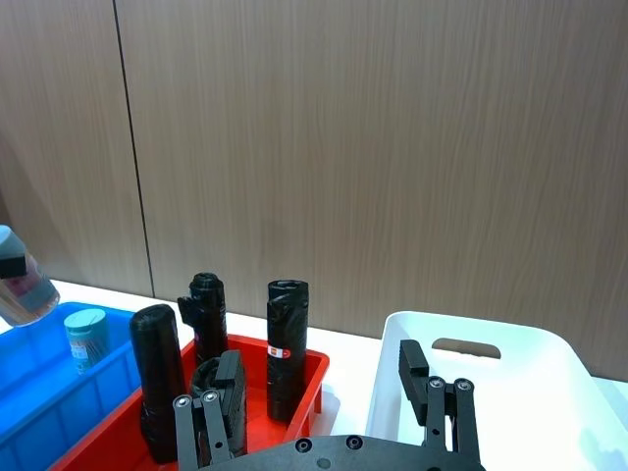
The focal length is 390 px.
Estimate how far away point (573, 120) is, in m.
0.454
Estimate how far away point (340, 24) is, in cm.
50.3
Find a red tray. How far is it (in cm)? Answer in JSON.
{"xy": [114, 446], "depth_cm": 35.9}
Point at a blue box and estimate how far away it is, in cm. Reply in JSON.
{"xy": [51, 404], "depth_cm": 37.6}
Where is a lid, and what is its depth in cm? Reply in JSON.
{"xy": [85, 319], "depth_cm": 50.3}
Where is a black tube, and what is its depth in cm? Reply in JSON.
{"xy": [288, 296], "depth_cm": 41.3}
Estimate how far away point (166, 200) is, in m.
0.667
